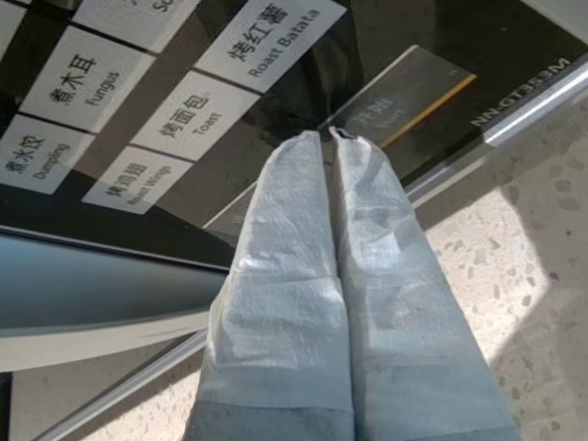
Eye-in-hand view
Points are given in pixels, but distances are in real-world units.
measured distance the spot at (x=534, y=253) to the spot at (x=493, y=231): 0.6 in
the spot at (x=194, y=156) depth from viewpoint: 5.3 in
viewer distance to the spot at (x=493, y=268): 8.1 in
the spot at (x=493, y=231) depth from viewpoint: 8.1 in
distance from the spot at (x=493, y=268) to the spot at (x=69, y=197): 5.1 in
